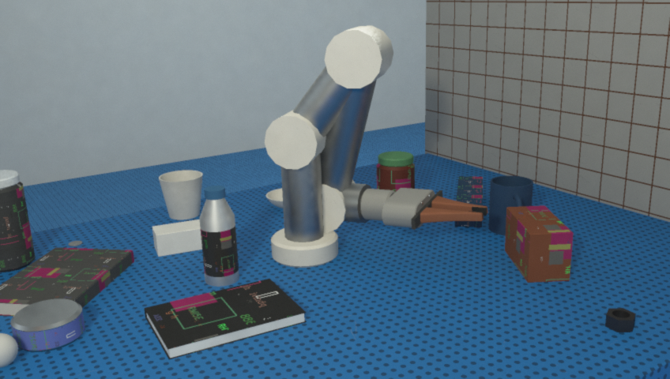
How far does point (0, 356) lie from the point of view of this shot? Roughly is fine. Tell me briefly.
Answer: The depth is 79 cm.
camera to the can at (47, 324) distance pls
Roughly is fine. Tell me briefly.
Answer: Maybe 83 cm.
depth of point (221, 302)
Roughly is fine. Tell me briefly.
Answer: Roughly 92 cm.
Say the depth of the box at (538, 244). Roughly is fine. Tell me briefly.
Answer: Looks like 97 cm.
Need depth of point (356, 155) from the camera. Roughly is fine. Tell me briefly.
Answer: 107 cm.
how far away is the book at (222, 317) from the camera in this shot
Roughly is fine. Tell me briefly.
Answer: 88 cm, roughly.
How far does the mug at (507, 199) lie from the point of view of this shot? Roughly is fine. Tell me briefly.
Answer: The depth is 115 cm.
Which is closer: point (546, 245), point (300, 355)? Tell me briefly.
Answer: The nearer one is point (300, 355).
